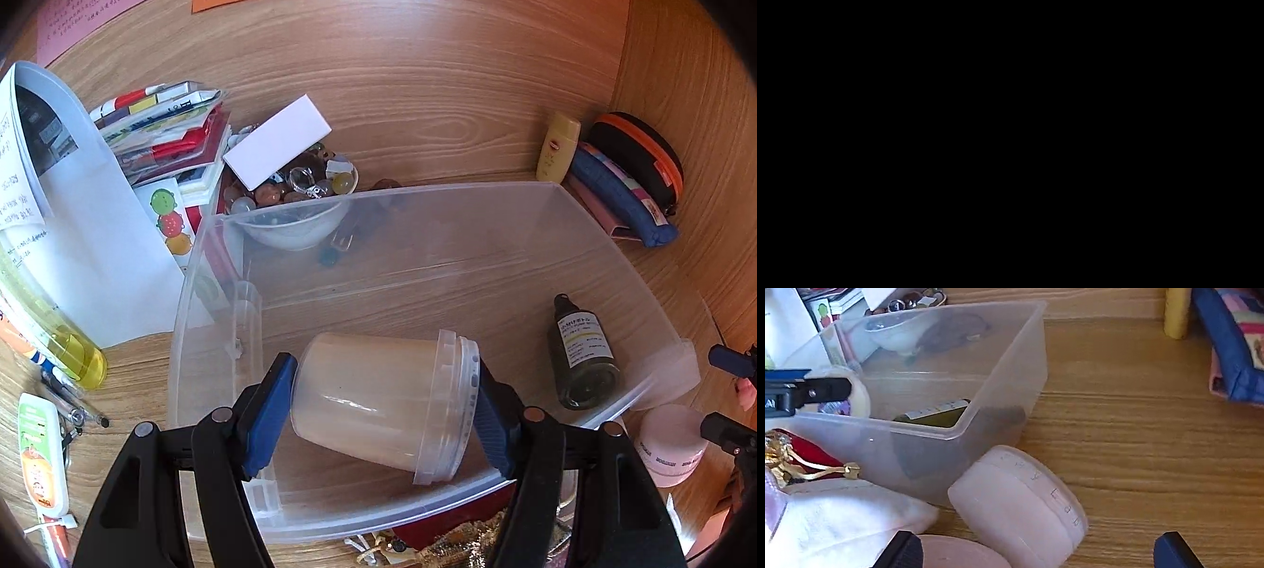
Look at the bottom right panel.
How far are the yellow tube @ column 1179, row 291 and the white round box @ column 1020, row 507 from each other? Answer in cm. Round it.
About 27 cm

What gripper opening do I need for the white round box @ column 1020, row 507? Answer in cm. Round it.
About 6 cm

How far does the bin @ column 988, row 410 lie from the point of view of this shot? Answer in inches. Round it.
About 7 in

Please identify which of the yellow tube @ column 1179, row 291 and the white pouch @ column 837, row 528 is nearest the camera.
The white pouch

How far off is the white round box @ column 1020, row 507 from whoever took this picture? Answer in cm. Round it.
About 13 cm

